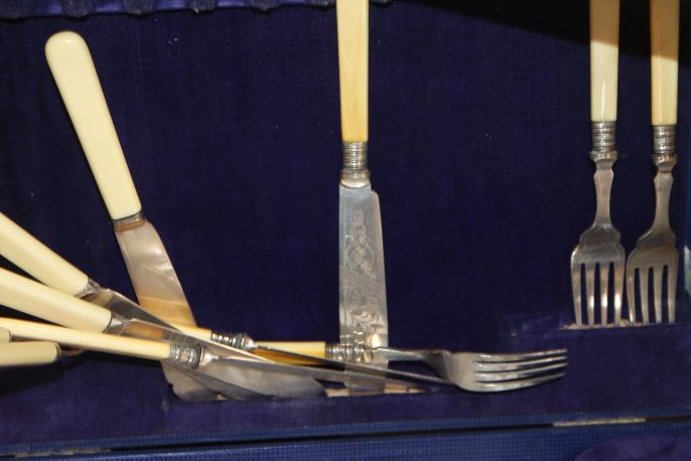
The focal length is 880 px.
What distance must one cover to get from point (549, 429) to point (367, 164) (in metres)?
0.25

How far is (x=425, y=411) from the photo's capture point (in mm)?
639

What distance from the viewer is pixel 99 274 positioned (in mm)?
612

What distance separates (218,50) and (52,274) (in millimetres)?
176

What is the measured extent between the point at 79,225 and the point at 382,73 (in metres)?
0.23

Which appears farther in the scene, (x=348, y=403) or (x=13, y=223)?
(x=348, y=403)

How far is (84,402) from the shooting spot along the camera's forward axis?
63 cm

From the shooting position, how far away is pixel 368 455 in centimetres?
65

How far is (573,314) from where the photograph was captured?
645 mm

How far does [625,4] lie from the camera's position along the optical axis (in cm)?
58

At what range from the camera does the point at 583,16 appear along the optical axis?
574mm

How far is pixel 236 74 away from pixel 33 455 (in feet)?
1.02

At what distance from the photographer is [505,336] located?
2.10 ft

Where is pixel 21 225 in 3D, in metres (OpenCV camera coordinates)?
(-0.22, 0.00, 0.59)

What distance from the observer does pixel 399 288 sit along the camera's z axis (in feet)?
2.09

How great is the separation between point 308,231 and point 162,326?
12 centimetres

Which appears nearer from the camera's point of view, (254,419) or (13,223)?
(13,223)

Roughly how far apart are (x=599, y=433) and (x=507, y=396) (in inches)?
3.2

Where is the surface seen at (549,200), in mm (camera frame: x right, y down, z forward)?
(144, -21, 619)

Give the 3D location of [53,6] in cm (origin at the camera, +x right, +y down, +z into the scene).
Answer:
(-18, -14, 53)
